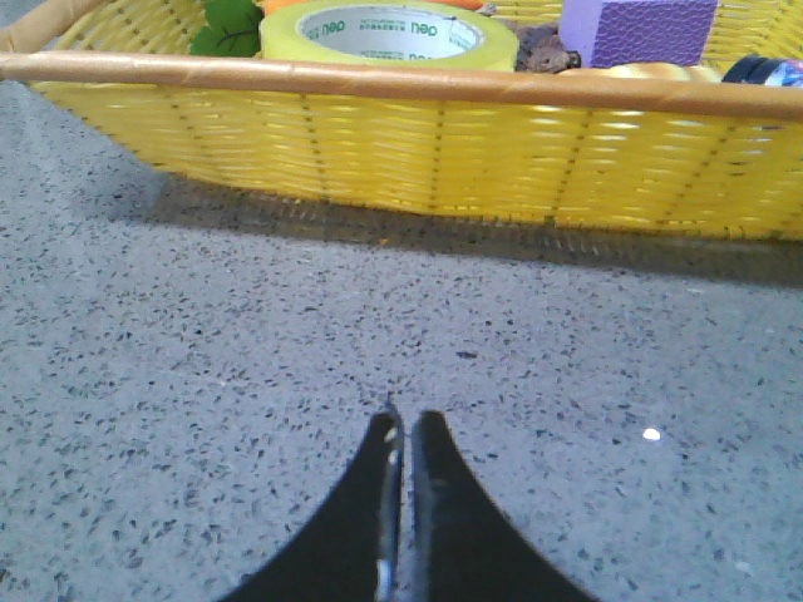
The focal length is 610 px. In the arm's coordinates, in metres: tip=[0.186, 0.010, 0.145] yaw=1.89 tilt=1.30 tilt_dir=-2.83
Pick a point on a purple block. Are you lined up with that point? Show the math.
Purple block: at (638, 26)
Going straight down, the gripper lands at: (409, 560)
Gap right in the image ≈ 0.123 m
Gap up in the image ≈ 0.250 m
Image right, in the arm's axes = (cos(yaw), sin(yaw)) = (cos(1.89), sin(1.89)) = (-0.314, 0.949)
Image up, in the arm's axes = (-sin(yaw), cos(yaw)) = (-0.949, -0.314)
Move = gap right * image right + gap up * image up = 0.123 * (-0.314, 0.949) + 0.250 * (-0.949, -0.314) = (-0.276, 0.038) m
New position = tip + move = (0.186, 0.010) + (-0.276, 0.038) = (-0.090, 0.048) m
Length of the move = sqrt((-0.276)^2 + 0.038^2) = 0.279 m
Lined up (within 0.02 m)? 0.279 >= 0.02, so no
